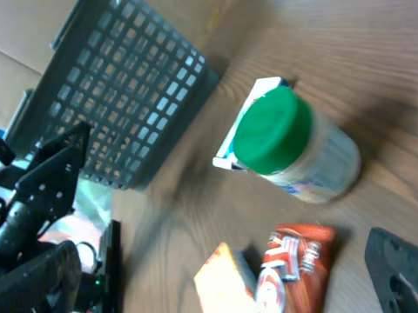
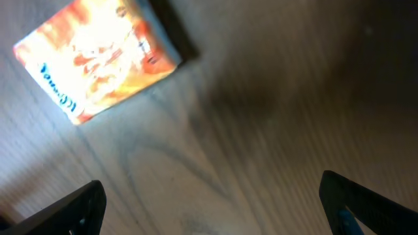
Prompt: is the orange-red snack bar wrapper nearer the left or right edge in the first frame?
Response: right

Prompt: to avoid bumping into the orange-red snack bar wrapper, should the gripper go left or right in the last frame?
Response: right

